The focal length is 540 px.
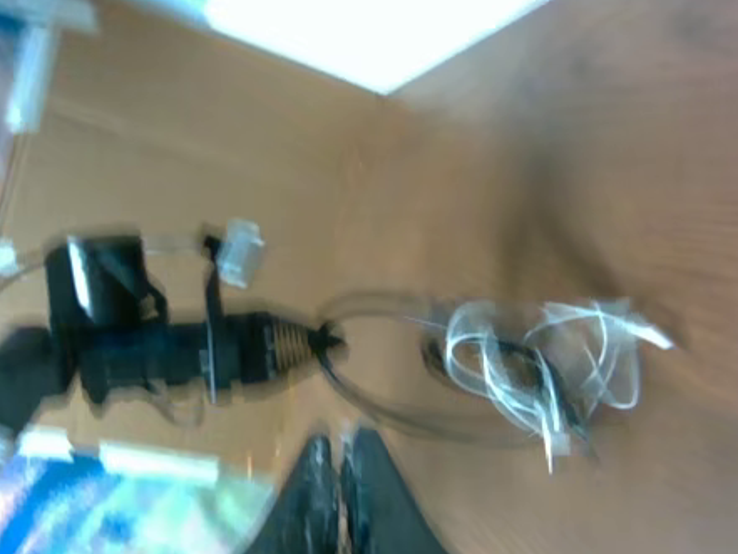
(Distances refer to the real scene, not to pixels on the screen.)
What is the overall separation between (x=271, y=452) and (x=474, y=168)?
30.20 inches

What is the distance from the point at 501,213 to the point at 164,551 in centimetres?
100.5

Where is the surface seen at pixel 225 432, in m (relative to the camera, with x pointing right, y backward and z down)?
(-0.294, -1.085, 0.316)

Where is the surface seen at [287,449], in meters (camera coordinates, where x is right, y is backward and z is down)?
(-0.160, -1.041, 0.333)

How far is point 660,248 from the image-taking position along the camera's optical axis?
1.211ft

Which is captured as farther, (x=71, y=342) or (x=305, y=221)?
(x=305, y=221)

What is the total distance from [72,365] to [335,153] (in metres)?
0.760

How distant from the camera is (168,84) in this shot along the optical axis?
955mm

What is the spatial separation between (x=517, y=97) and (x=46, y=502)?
1104mm

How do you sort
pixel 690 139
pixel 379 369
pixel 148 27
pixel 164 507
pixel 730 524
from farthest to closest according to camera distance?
pixel 164 507 > pixel 148 27 > pixel 379 369 > pixel 690 139 > pixel 730 524

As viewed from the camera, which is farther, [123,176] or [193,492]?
[193,492]

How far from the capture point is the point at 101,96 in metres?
0.926

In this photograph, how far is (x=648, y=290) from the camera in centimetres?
36.9

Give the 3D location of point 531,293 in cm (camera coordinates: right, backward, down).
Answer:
(13.9, -48.0, 1.4)

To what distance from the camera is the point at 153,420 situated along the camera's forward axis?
1.038 m

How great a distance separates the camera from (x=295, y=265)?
1073 millimetres

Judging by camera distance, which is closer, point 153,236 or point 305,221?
point 153,236

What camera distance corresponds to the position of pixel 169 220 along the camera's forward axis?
987mm

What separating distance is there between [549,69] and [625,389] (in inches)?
12.77

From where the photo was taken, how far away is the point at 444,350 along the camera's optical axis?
1.940ft

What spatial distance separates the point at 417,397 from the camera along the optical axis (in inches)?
24.34

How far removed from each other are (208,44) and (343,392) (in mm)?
667

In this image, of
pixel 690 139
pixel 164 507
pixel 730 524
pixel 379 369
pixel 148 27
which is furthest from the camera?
pixel 164 507
